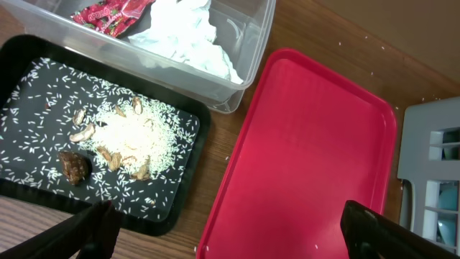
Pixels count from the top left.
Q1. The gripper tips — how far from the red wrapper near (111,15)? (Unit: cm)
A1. 37.6

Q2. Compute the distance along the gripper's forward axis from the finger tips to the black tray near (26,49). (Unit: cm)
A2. 24.9

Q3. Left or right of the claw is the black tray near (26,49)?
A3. left

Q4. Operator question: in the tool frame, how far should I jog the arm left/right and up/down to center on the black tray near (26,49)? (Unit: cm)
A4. left: 27.0 and up: 3.4

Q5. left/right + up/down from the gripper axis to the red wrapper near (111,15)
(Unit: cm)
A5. left: 18.2 and up: 7.4

